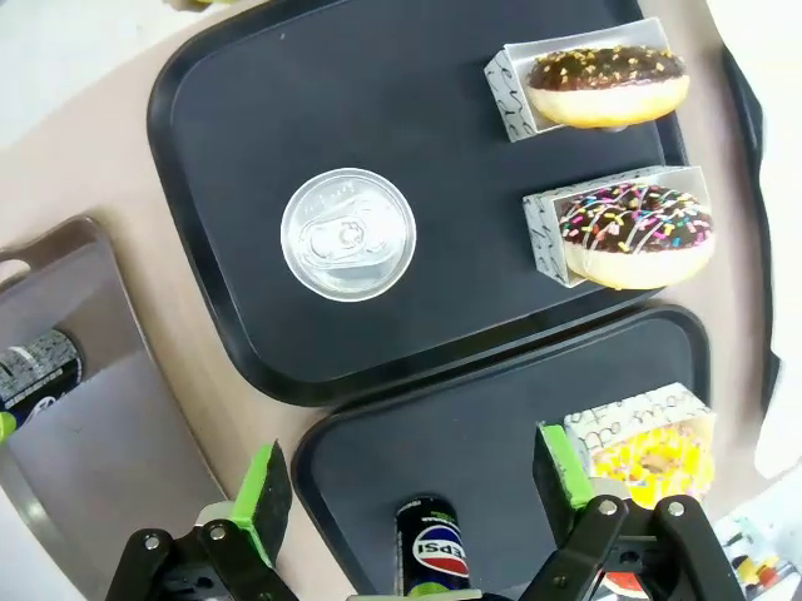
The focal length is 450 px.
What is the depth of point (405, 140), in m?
0.271
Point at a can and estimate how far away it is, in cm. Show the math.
Location: (347, 234)
Edge pixels: (301, 282), (395, 187)
Span in pixels = √((395 - 301)² + (282 - 187)²) = 134 px
Physical span ≈ 8.6 cm
Depth = focal length · physical span / span in pixels = 450 · 8.6 / 134 = 28.9 cm
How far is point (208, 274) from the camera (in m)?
0.287
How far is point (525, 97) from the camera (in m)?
0.217
